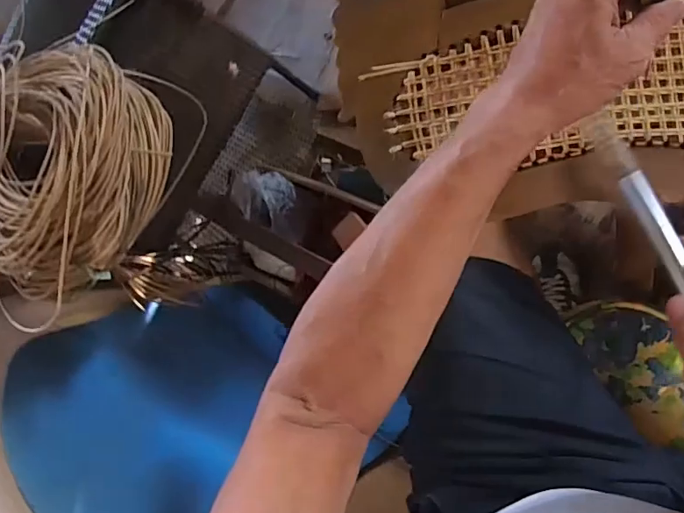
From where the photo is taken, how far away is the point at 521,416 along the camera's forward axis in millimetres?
438

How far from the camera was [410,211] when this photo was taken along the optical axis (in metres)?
0.302

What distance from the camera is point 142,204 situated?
2.070ft

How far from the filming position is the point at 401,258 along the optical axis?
0.302 metres

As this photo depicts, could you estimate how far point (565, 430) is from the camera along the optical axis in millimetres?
422

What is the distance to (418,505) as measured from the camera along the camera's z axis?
1.633 feet

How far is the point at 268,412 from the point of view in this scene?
1.004 feet

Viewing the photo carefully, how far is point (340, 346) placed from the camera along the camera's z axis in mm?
301

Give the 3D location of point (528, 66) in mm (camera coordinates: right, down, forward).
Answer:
(97, -112, 281)

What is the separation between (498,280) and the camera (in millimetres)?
499

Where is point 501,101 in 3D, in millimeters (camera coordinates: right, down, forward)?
(84, -90, 290)
